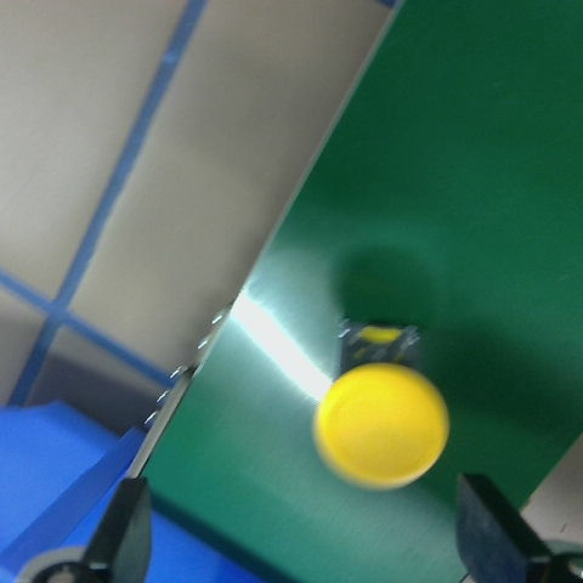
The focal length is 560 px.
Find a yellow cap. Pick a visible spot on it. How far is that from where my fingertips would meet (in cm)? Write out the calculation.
Where the fingertips would meet: at (299, 495), depth ≈ 16.0 cm
Yellow cap: at (380, 428), depth ≈ 19.5 cm
Ahead = object depth − fingertip depth = 19.5 − 16.0 = 3.5 cm
Right of the fingertips ≈ 3.1 cm
Down from the fingertips ≈ -1.1 cm
Total distance = √(ahead² + right² + down²) = √(3.5² + 3.1² + (-1.1)²) = 4.8 cm
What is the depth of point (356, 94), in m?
0.217
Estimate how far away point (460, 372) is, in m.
0.229
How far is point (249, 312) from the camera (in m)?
0.243
